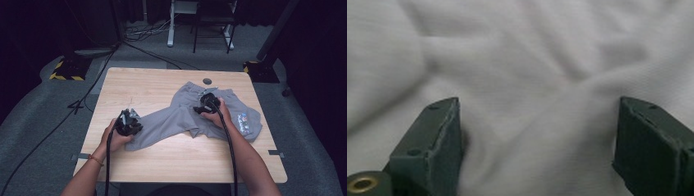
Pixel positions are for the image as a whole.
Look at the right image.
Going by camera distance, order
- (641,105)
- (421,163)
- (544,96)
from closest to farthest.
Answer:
(421,163) → (641,105) → (544,96)

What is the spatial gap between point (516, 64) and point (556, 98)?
21 millimetres

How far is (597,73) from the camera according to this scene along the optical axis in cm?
13.2

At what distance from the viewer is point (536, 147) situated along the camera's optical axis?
0.369 feet

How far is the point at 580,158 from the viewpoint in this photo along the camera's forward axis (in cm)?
11.3

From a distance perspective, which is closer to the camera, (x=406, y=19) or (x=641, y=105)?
(x=641, y=105)

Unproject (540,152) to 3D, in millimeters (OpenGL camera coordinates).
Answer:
(7, -19, -112)

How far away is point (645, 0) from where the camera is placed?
0.520 feet

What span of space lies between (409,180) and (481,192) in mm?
37

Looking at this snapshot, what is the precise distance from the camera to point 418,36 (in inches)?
5.10

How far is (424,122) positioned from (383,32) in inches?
2.35

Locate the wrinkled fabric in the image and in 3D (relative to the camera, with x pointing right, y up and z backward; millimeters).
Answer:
[496, 10], at (-11, 38, -139)

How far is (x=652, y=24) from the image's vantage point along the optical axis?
151mm

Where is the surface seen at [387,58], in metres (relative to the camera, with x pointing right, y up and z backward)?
(-0.051, 0.015, -0.121)

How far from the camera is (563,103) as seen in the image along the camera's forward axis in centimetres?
12.4

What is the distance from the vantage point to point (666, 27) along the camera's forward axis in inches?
5.93

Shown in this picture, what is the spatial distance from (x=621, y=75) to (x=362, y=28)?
0.105m

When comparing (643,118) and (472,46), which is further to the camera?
(472,46)
